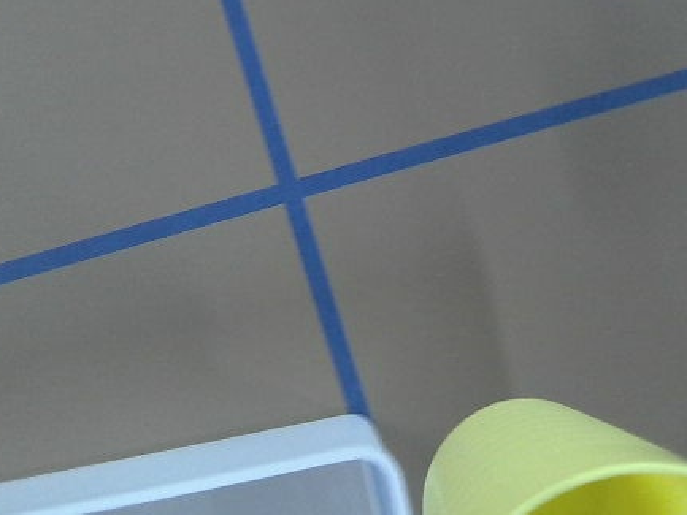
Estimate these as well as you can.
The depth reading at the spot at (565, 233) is 36.3cm.
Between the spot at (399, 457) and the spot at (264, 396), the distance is 7.2cm.
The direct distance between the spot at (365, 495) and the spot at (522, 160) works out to 18.2cm.
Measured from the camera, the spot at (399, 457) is 36.6cm away.
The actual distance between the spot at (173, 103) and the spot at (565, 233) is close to 20.6cm.
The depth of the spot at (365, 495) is 36.6cm.
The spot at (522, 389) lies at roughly 36.4cm from the camera.
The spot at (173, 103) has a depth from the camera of 36.8cm.
